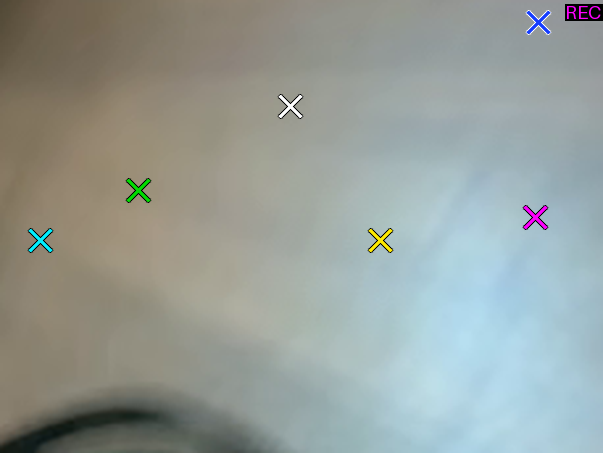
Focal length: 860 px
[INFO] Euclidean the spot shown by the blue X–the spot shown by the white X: 0.128 m
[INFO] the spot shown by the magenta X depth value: 0.308 m
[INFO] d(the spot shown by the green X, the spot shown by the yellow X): 0.186 m
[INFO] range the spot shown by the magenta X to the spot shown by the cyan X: 0.334 m
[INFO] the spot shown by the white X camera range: 0.430 m
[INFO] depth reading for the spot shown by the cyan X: 0.532 m
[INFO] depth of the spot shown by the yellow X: 0.350 m
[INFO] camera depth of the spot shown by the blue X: 0.351 m
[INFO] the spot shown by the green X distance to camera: 0.486 m
